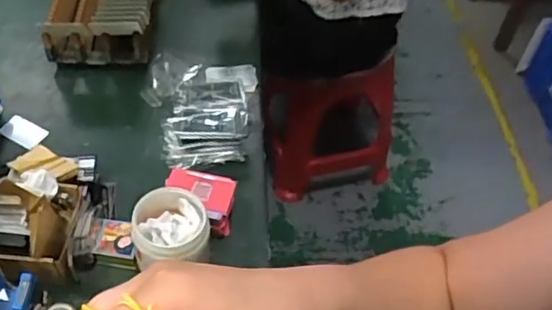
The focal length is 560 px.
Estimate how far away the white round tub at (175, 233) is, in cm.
72.3
